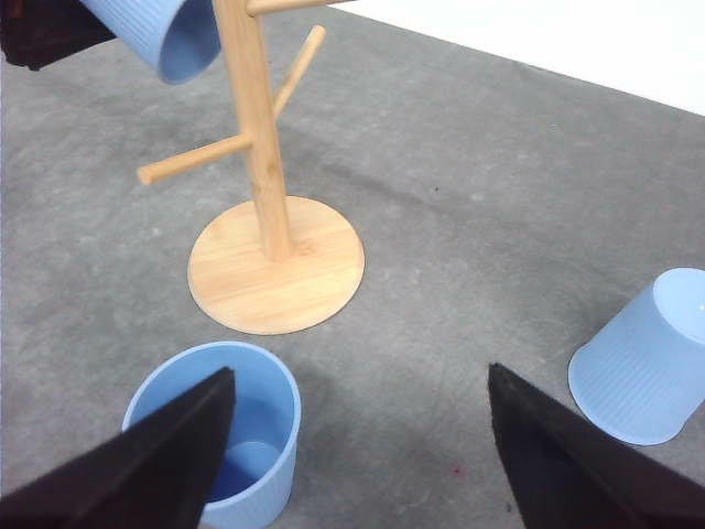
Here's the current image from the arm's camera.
Determine whether the spot at pixel [99, 139] is positioned farther from the camera than the spot at pixel [225, 320]. (Y/N)
Y.
How far off is the spot at pixel [435, 35] from the spot at pixel [172, 103], in centimetres?
About 37.8 cm.
the spot at pixel [498, 256] or the spot at pixel [84, 17] nearer to camera
Closer: the spot at pixel [84, 17]
What's the distance from my viewpoint to the spot at pixel [172, 103], in centimetres?
That's 59.7 cm.
In this picture, how far from the camera is the spot at pixel [435, 35], in centimetres?
The spot at pixel [435, 35] sits about 71.8 cm away.
Kindly provide the distance between the spot at pixel [498, 256] and the spot at pixel [225, 320]. In centimetres, please.
They're about 24.5 cm apart.
